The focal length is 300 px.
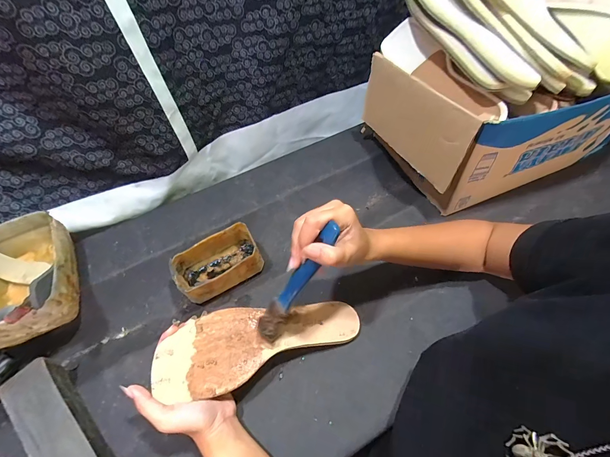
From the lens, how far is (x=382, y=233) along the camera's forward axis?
34.3 centimetres

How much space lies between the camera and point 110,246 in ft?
1.607

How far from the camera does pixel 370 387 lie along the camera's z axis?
1.164ft

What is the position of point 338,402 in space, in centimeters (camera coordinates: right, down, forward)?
(3.9, 20.6, 34.9)

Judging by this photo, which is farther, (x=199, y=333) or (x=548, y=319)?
(x=199, y=333)

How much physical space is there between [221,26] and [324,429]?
68.6 cm

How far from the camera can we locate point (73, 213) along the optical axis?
617 mm

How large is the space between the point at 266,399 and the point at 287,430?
0.135 ft

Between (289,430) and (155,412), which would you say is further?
(289,430)

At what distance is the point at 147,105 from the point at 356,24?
0.492 meters

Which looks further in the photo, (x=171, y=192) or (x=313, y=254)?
(x=171, y=192)

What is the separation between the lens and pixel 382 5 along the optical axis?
0.675 meters

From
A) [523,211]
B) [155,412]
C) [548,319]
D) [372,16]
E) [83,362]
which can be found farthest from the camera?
[372,16]

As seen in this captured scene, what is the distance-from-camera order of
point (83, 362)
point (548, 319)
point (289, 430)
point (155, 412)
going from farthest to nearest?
1. point (83, 362)
2. point (289, 430)
3. point (155, 412)
4. point (548, 319)

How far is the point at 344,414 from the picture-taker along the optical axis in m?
0.341

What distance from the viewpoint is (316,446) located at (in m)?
0.325

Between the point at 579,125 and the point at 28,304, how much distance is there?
2.364 ft

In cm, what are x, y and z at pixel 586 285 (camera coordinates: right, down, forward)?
(20.4, 4.1, 21.4)

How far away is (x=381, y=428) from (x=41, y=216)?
567mm

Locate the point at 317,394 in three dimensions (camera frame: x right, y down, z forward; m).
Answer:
(0.015, 0.199, 0.354)

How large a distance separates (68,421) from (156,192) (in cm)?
46.2

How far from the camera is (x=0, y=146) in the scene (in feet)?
1.656

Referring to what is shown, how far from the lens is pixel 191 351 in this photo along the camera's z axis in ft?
1.070
